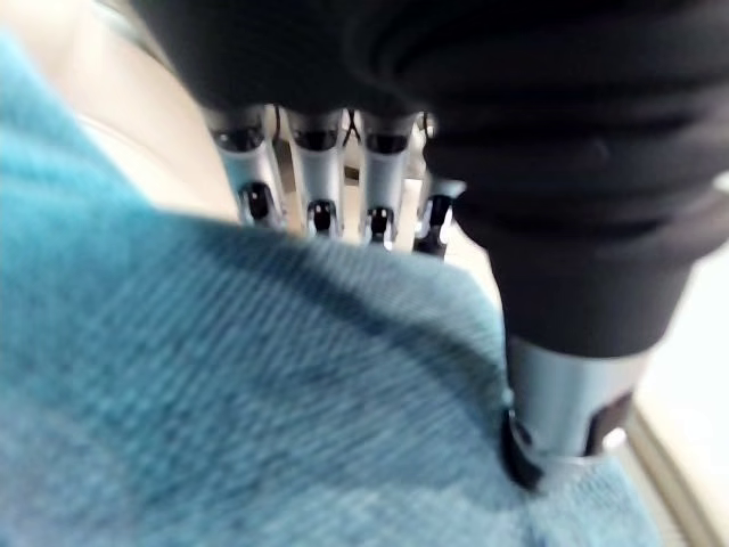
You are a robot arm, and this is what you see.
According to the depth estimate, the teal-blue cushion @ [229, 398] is 8.3 centimeters from the camera.
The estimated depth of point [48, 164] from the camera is 10.1 centimeters.
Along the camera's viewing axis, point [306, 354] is 9.3 centimeters out.
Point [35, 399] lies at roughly 7.4 centimeters from the camera.
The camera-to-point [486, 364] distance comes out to 10.1 centimeters.
